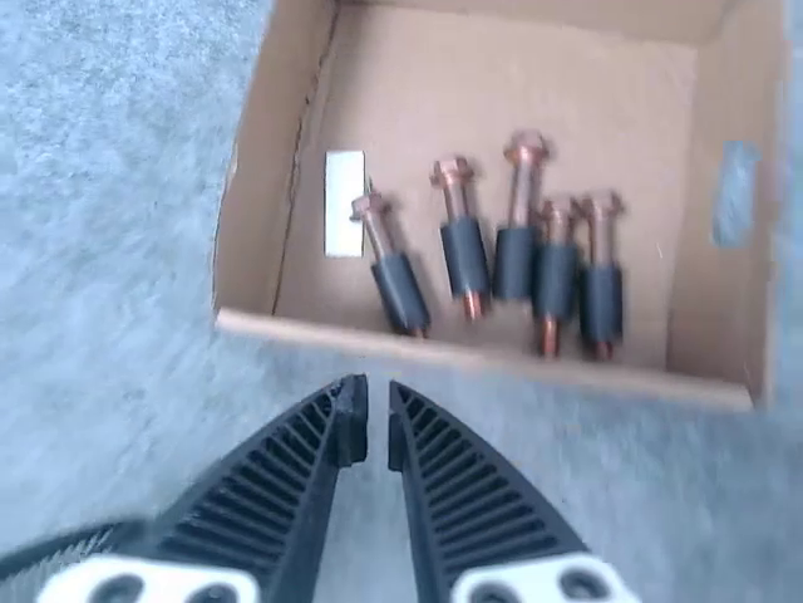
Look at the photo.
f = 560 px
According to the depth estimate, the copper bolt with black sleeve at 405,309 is 25 centimetres from the camera.
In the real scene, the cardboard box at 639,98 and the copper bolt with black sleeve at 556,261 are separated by 10 centimetres, point to point.
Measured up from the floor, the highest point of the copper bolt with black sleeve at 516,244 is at 2 centimetres.
